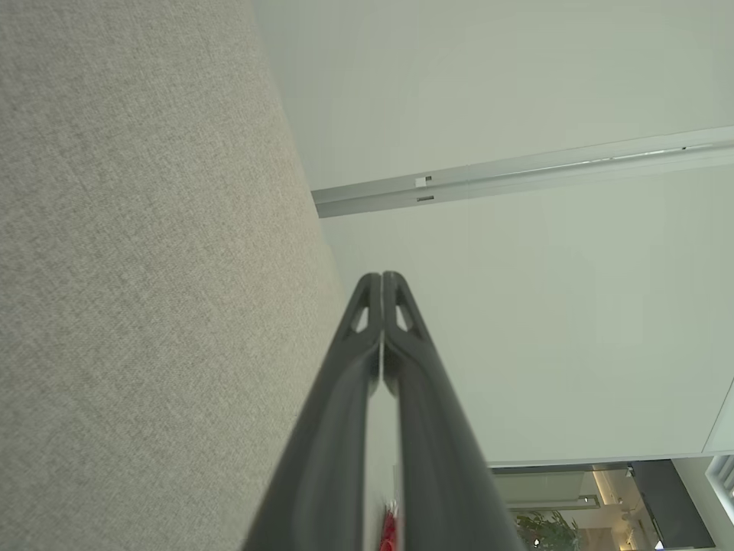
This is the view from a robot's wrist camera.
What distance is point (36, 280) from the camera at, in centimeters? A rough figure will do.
13
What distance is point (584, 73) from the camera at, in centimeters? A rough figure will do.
60
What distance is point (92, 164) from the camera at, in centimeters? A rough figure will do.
16
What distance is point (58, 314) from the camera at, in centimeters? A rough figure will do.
14
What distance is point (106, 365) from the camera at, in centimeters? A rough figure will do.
16
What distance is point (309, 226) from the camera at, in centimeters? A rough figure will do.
40
